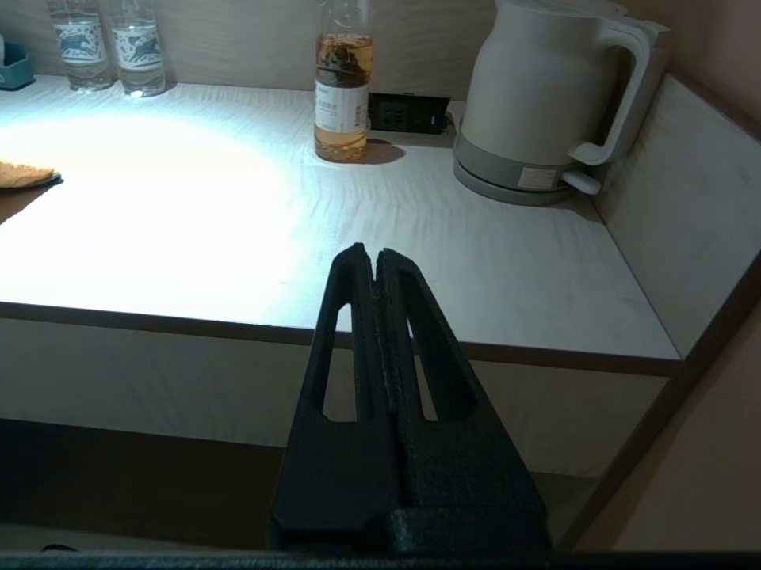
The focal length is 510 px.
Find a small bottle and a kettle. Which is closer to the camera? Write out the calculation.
Small bottle: pixel (143, 44), depth ≈ 71.3 cm
Kettle: pixel (544, 72), depth ≈ 47.2 cm
Depths: 47.2 < 71.3
Closer: kettle
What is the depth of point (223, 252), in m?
0.469
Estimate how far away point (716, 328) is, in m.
0.378
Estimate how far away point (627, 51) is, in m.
0.464
